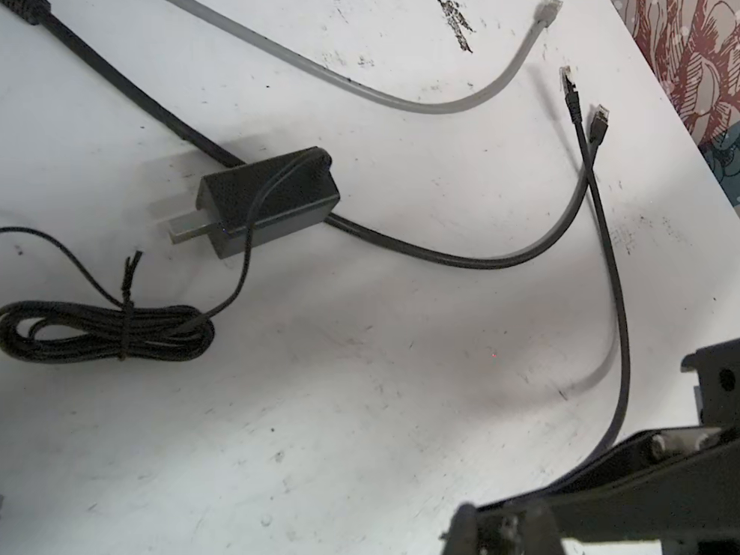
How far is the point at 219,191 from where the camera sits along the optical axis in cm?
21.8

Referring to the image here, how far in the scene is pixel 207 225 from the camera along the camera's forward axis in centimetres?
23.4

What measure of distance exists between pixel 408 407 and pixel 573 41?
386 millimetres

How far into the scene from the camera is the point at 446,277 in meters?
0.293

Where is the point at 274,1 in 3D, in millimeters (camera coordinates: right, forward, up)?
(-53, 310, 152)

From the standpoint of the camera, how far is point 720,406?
0.131 meters

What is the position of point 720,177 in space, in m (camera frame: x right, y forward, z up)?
(0.449, 0.559, 0.119)

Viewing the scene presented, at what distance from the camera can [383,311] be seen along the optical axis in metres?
0.269

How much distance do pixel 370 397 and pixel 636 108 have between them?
0.409 m

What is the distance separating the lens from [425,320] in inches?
10.97

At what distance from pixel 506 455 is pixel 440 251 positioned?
0.369 ft

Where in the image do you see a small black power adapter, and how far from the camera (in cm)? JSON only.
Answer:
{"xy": [273, 205], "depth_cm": 22.4}

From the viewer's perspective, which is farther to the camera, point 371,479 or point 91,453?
point 371,479

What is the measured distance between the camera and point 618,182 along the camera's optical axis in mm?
408

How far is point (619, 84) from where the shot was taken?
0.467 meters

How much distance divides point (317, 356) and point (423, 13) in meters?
0.256

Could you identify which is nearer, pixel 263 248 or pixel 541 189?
pixel 263 248

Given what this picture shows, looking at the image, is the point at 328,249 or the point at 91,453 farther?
the point at 328,249
